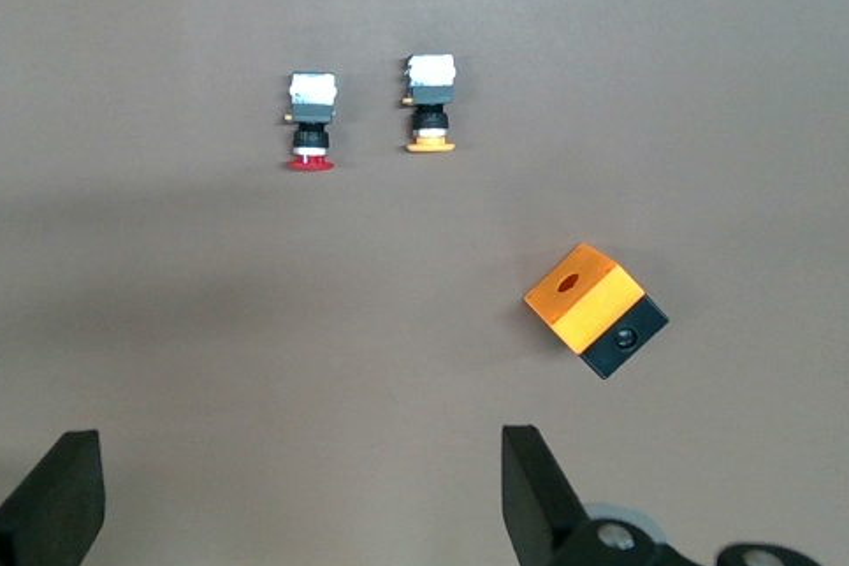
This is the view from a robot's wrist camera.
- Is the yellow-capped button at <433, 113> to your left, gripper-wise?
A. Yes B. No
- B
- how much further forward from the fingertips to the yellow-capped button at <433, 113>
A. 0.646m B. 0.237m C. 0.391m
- C
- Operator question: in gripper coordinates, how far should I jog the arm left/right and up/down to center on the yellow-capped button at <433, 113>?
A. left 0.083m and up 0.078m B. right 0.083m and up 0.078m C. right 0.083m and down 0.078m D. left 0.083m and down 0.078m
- B
